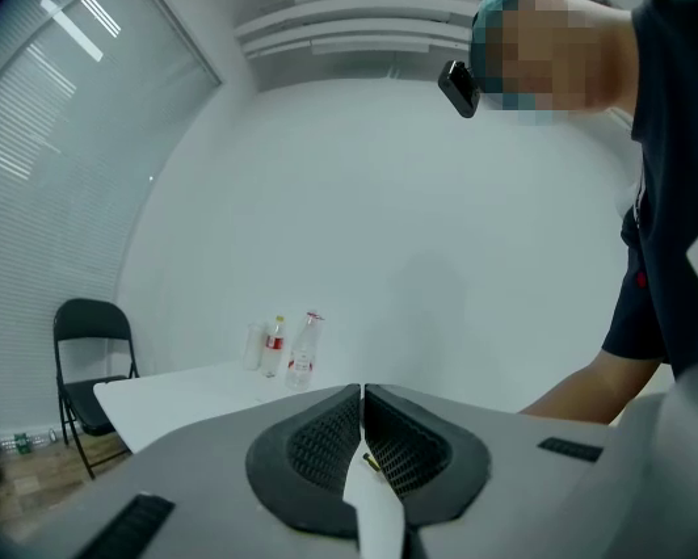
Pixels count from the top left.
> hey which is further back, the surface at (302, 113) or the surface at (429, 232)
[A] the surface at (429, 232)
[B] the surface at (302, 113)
[B] the surface at (302, 113)
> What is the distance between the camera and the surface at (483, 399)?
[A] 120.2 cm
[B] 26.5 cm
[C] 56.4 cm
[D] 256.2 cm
[C] 56.4 cm
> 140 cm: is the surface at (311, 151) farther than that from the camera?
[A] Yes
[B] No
[B] No
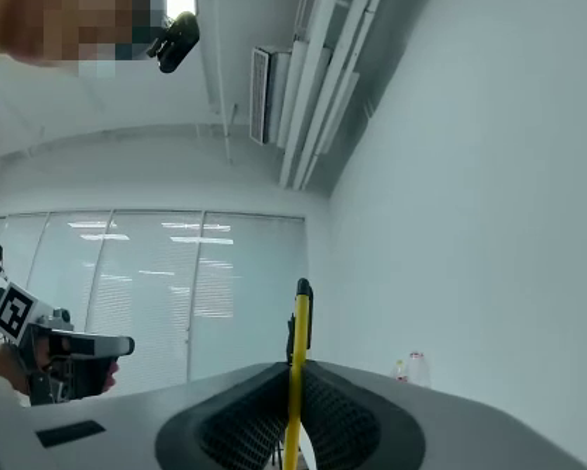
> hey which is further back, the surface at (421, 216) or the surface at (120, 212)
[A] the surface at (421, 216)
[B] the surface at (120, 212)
[B] the surface at (120, 212)
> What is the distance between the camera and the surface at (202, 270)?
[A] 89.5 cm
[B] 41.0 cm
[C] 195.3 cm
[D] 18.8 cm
[C] 195.3 cm
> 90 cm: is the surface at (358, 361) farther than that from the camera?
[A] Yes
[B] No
[A] Yes
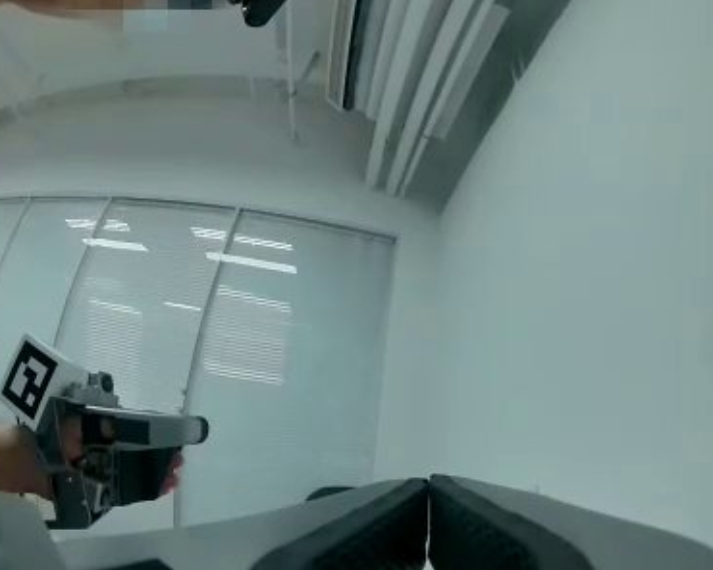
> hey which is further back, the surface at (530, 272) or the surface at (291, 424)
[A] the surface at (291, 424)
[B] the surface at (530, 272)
[A] the surface at (291, 424)
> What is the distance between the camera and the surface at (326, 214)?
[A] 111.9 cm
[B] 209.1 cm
[B] 209.1 cm
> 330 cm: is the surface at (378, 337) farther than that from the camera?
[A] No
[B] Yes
[A] No
